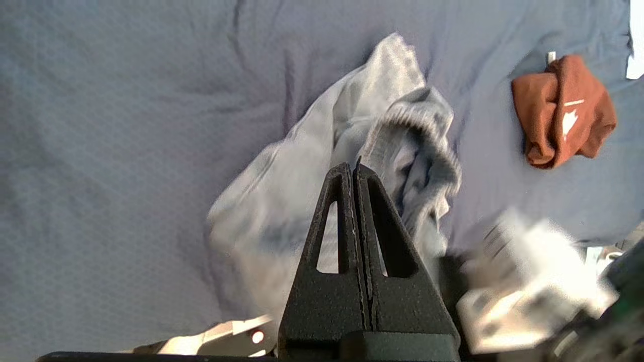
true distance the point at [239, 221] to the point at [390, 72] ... 265 mm
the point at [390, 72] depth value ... 418 mm
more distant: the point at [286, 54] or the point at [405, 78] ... The point at [405, 78]
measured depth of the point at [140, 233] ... 292 mm
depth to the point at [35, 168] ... 254 mm
